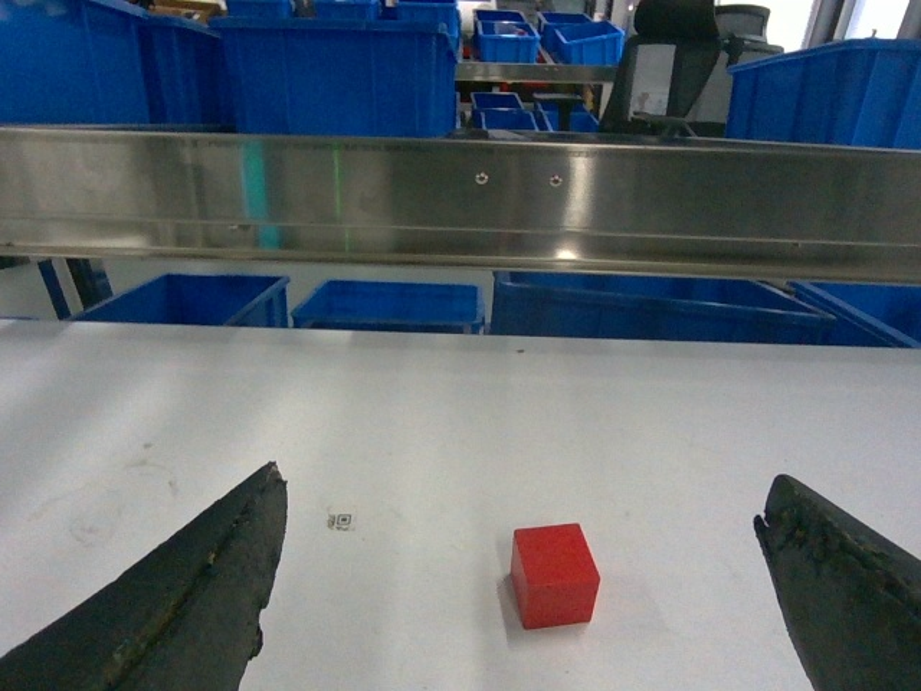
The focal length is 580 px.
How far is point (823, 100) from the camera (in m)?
0.924
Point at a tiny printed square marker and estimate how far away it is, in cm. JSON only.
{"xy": [341, 520], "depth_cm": 34.7}
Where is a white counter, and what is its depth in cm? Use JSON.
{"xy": [433, 418], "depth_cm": 43.8}
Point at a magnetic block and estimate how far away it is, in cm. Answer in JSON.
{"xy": [554, 575], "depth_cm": 27.5}
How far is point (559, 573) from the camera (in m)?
0.276
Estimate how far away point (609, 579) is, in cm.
31.6
